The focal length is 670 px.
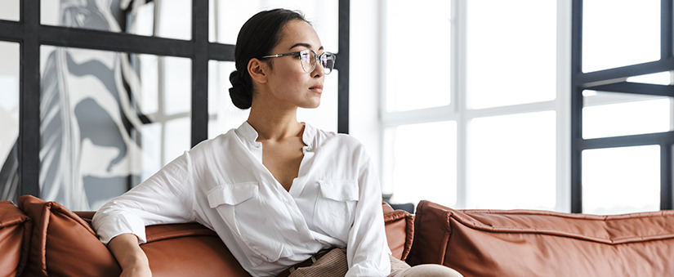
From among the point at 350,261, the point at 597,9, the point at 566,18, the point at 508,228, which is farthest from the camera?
the point at 566,18

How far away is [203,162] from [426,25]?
5.47 m

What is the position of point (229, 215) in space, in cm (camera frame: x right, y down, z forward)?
(-26, 19, 162)

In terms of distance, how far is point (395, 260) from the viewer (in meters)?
1.67

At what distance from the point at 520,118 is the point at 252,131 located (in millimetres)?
4340

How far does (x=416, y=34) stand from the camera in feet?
22.9

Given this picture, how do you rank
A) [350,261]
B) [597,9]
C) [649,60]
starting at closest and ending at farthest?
[350,261]
[649,60]
[597,9]

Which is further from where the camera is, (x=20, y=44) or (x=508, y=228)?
(x=20, y=44)

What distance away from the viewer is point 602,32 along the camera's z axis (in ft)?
12.6

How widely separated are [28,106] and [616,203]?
3393mm

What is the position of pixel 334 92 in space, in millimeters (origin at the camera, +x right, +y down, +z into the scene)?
(-16, -303, 4449)

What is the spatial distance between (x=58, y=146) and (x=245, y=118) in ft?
3.52

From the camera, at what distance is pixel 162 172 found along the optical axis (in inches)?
64.8

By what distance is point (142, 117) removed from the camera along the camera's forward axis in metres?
3.94

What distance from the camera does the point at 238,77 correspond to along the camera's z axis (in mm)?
1889

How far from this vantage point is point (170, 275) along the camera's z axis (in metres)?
1.48

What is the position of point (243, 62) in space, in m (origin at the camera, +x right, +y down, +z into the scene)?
(-0.26, -0.21, 1.86)

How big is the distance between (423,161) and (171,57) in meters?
3.60

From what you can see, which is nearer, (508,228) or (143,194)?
(143,194)

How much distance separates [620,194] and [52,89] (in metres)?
3.23

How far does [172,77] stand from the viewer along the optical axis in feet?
12.9

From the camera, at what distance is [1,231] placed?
56.1 inches

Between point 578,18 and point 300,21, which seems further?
point 578,18
